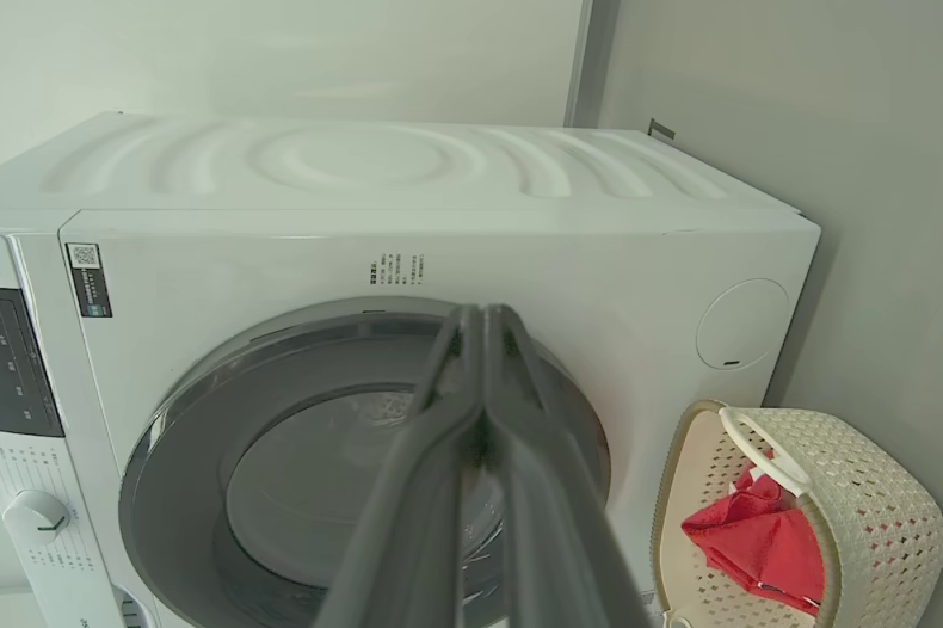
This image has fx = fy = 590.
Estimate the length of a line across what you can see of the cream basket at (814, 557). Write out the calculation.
True span ~ 27.5 cm
Edges: (652, 546), (941, 567)
Span in the image = sqrt((941 - 652)**2 + (567 - 546)**2) = 290 px
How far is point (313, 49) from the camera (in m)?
0.938
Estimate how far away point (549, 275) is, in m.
0.511
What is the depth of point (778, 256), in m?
0.531
